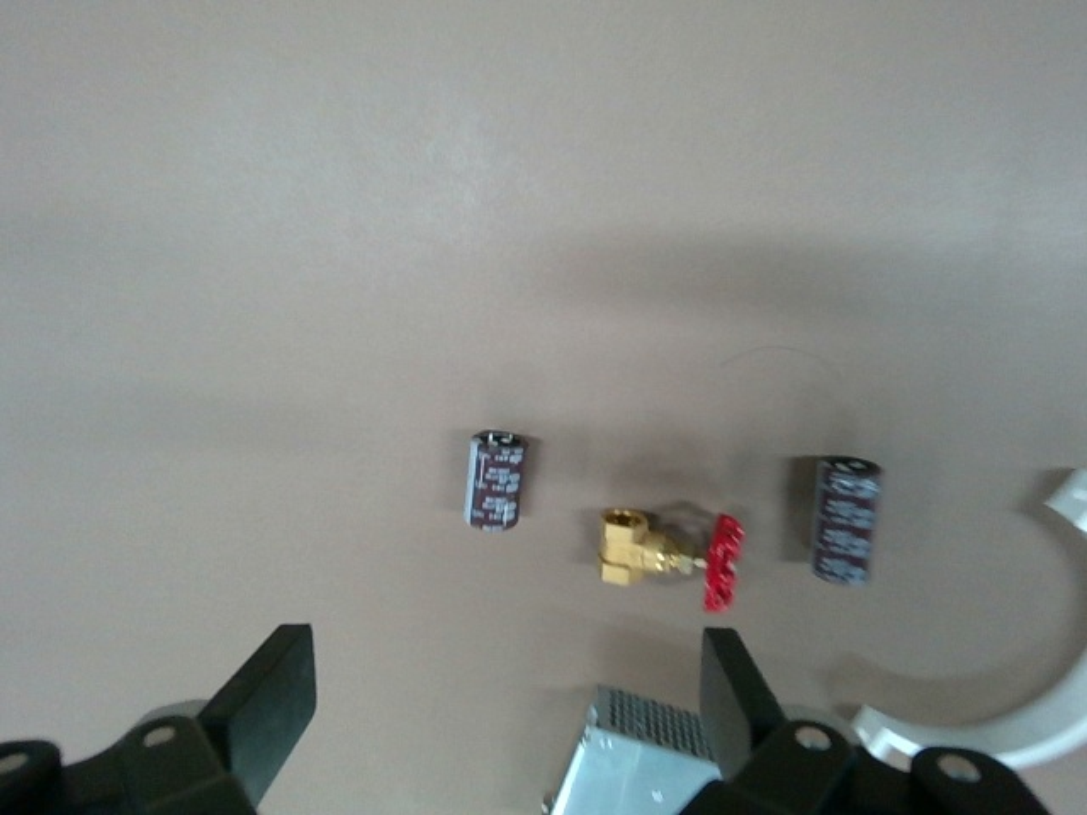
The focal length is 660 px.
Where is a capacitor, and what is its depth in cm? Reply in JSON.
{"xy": [496, 454], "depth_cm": 33.6}
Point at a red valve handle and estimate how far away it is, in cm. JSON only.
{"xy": [726, 539], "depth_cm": 32.7}
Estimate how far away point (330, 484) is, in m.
0.376
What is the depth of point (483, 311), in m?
0.344
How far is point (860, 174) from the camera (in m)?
0.313
